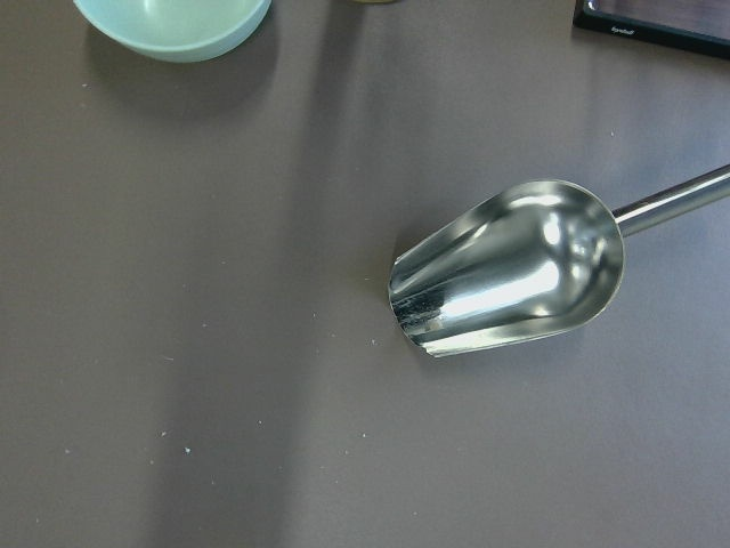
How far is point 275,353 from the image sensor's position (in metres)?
0.356

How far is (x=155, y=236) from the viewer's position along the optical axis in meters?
0.359

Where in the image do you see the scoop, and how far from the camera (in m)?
[508, 280], 0.332 m

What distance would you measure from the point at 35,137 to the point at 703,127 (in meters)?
0.465

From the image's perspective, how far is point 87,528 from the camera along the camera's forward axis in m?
0.346

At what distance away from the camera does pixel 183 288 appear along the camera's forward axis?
35.8 centimetres

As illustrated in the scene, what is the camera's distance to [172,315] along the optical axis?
356 mm

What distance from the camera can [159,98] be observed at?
1.199 ft

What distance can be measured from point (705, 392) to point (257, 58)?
384 mm

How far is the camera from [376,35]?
0.371 m

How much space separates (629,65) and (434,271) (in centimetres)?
20.5

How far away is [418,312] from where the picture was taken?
347 mm

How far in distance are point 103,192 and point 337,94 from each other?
0.174 metres

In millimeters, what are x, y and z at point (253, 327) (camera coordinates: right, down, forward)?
(-76, 37, 357)

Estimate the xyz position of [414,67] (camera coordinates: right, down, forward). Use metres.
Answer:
(0.034, -0.143, 0.370)
